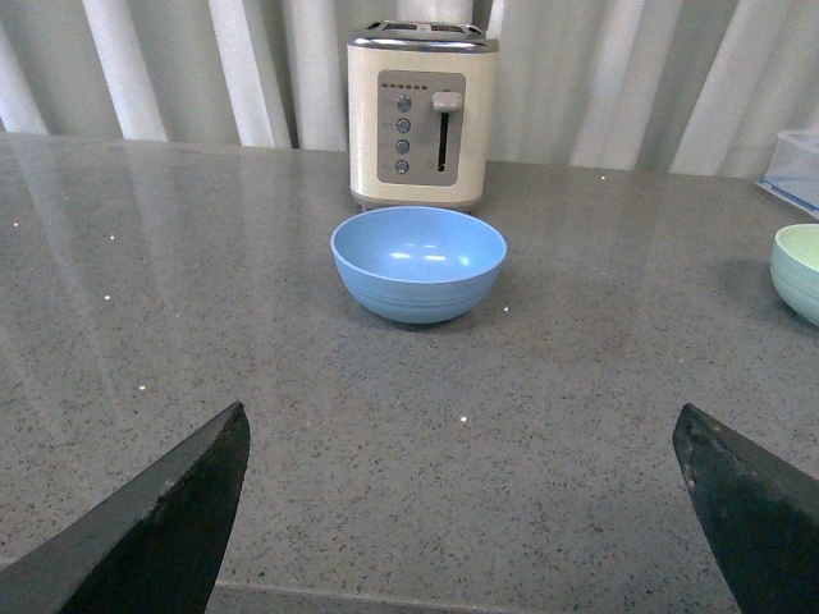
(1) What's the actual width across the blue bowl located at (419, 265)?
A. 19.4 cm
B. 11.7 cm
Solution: B.
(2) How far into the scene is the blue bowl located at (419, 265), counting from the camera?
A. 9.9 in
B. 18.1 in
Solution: B.
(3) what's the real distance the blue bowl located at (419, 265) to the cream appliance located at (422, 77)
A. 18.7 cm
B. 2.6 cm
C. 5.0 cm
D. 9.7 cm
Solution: A.
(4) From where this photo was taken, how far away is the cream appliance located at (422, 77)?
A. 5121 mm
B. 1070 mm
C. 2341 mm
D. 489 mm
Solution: D.
